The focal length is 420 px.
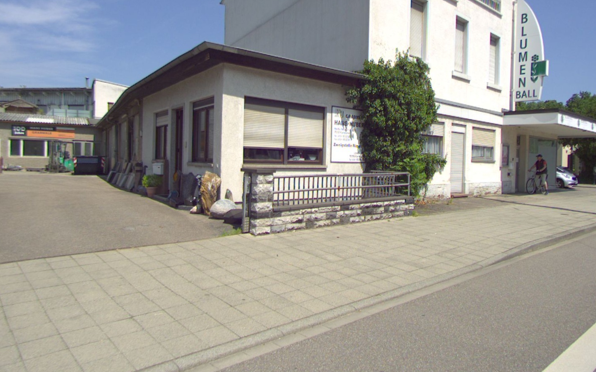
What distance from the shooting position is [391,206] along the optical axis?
32.8 feet

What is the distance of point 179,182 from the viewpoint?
35.0 feet

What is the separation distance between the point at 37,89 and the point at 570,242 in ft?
143

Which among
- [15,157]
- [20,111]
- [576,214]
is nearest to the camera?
[576,214]

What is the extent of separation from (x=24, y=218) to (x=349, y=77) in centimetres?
813

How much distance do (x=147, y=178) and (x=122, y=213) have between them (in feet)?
10.3

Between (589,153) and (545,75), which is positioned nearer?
(545,75)

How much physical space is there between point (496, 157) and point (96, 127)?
28.1 m

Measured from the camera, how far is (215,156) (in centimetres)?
935

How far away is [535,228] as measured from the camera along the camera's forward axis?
959cm

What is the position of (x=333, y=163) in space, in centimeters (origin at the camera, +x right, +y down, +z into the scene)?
(96, -60, 1142)

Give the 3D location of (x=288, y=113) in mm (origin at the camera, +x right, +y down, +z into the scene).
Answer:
(-230, -1737, 10320)

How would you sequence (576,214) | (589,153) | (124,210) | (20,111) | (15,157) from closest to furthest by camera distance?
(124,210)
(576,214)
(15,157)
(589,153)
(20,111)

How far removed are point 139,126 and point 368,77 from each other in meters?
8.94

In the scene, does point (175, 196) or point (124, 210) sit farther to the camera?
point (175, 196)

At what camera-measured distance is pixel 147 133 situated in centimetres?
1427

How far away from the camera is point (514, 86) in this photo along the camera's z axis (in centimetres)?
1909

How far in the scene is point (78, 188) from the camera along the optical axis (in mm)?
14540

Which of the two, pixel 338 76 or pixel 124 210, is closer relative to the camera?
pixel 124 210

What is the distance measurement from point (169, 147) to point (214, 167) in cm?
342

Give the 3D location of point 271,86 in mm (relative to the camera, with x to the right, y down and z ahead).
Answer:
(-636, -2283, 9801)

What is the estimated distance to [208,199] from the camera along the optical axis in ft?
29.4

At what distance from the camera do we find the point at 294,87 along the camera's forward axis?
33.7 feet
